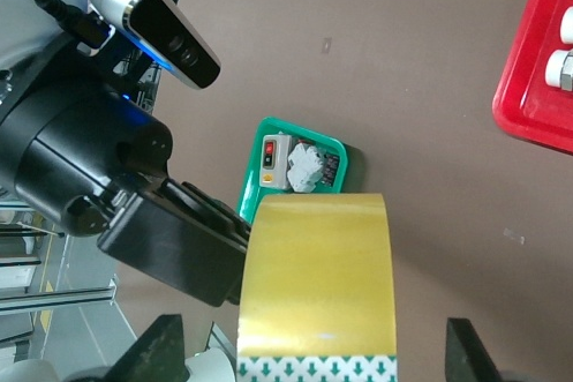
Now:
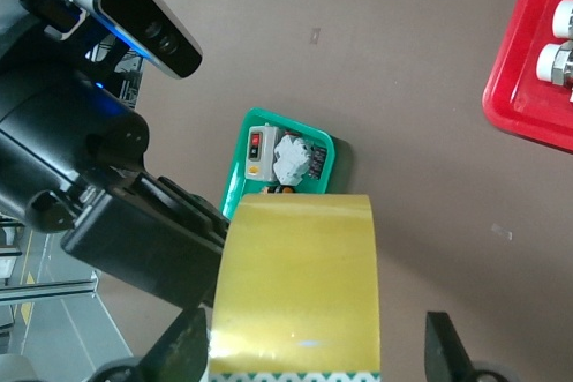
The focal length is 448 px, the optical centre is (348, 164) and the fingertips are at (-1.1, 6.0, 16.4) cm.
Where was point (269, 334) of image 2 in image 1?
[293, 320]
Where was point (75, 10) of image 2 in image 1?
[105, 28]
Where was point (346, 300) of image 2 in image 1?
[364, 290]
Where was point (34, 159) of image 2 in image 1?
[69, 167]
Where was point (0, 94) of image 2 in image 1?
[38, 107]
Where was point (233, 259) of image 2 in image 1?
[257, 254]
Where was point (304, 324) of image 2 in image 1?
[325, 312]
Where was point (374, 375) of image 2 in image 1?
[390, 358]
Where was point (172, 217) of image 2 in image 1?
[197, 218]
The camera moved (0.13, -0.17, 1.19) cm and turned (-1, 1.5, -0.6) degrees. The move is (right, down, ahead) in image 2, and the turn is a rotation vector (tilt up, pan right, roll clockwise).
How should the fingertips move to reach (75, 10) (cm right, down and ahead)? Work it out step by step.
Same point in image 1: (105, 28)
Lens distortion: small
Corrected for the turn = (105, 28) rotated by (1, -1.5, 0.6) degrees = (90, 15)
Parallax in x = 90 - 75 = 15 px
Pixels from centre = 90 - 348 = -258 px
Depth = (focal length * move right - pixels from centre * move ahead) / parallax = (448 * 0.13 - (-258) * 1.19) / 15 = (58.24 - (-307.02)) / 15 = 365.26 / 15 = 24.4 cm
Right of the camera: about -15.1 cm
Down from the camera: about -8.4 cm
Offset = (right, down, depth) - fingertips = (-15.1, -8.4, 24.4) - (-1.1, 6.0, 16.4) = (-14.0, -14.4, 8.0) cm
Would closing now pinch that exact spot? no
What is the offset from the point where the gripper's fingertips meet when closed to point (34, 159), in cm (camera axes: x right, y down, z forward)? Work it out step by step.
Same point in image 1: (69, 167)
Lens distortion: small
Corrected for the turn = (69, 167) rotated by (1, -1.5, 0.6) degrees = (52, 156)
Parallax in x = 52 - 34 = 18 px
Pixels from centre = 52 - 348 = -296 px
Depth = (focal length * move right - pixels from centre * move ahead) / parallax = (448 * 0.13 - (-296) * 1.19) / 18 = (58.24 - (-352.24)) / 18 = 410.48 / 18 = 22.8 cm
Right of the camera: about -16.2 cm
Down from the camera: about -0.2 cm
Offset = (right, down, depth) - fingertips = (-16.2, -0.2, 22.8) - (-1.1, 6.0, 16.4) = (-15.1, -6.2, 6.4) cm
Would closing now pinch that exact spot? no
